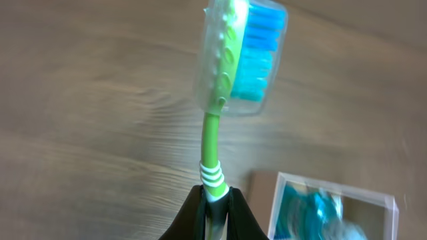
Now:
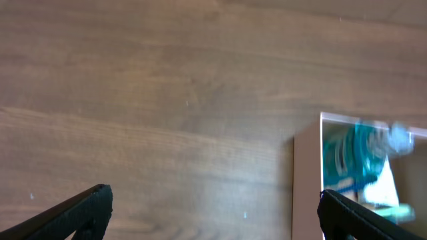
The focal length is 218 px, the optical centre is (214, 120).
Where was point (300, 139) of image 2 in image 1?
[259, 181]
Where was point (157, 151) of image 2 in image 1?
[98, 178]
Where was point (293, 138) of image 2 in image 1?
[252, 172]
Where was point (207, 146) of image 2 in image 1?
[157, 176]
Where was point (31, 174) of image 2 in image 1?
out of view
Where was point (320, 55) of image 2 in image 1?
[303, 72]
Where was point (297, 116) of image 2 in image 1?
[262, 146]
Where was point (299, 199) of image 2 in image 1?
out of view
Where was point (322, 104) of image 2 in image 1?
[292, 134]
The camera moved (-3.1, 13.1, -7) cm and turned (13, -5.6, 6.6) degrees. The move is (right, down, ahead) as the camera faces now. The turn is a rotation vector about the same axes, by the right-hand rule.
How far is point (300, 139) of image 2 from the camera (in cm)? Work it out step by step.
Match in image 1: (259, 181)
Lens distortion: small
Without the rotation = (259, 181) rotated by (-13, 5.6, -6.6) degrees = (298, 234)
Disparity in y = 234 - 139 = 95 px
Pixels from centre = 234 - 120 = 114 px
Depth = (focal length * move down - pixels from centre * move ahead) / disparity = (218 * 13.1 - 114 * (-7)) / 95 = (2855.8 - (-798)) / 95 = 3653.8 / 95 = 38.5 cm
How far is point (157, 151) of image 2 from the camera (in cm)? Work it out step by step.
Match in image 1: (98, 178)
Lens distortion: small
Without the rotation = (98, 178) rotated by (-13, 5.6, -6.6) degrees = (125, 244)
Disparity in y = 244 - 151 = 93 px
Pixels from centre = 244 - 120 = 124 px
Depth = (focal length * move down - pixels from centre * move ahead) / disparity = (218 * 13.1 - 124 * (-7)) / 93 = (2855.8 - (-868)) / 93 = 3723.8 / 93 = 40.0 cm
